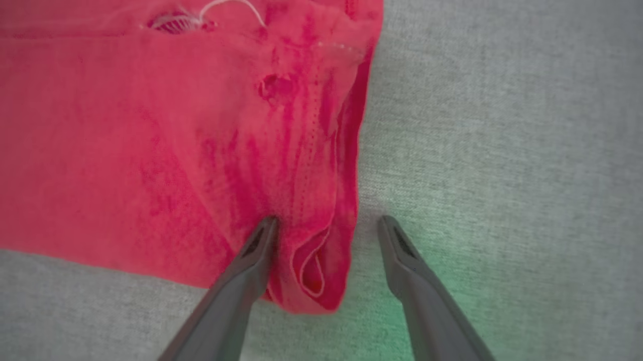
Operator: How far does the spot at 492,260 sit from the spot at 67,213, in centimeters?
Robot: 17.7 cm
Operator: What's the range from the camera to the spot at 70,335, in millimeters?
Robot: 103 mm
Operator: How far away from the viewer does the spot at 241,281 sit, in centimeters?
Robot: 7.2 cm
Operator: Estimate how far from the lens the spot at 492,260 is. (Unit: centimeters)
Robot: 9.9 cm
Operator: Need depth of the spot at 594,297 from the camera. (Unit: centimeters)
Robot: 9.8 cm
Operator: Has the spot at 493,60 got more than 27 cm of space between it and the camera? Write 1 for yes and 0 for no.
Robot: 0
